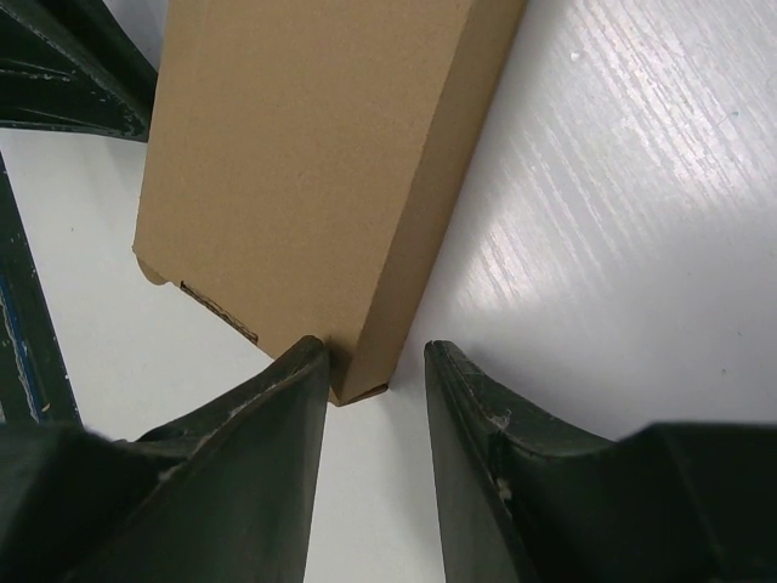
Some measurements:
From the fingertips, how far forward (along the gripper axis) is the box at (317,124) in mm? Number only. 52
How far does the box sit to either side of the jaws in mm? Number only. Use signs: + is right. -19
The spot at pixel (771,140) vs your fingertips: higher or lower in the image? higher
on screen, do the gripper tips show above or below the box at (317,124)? below
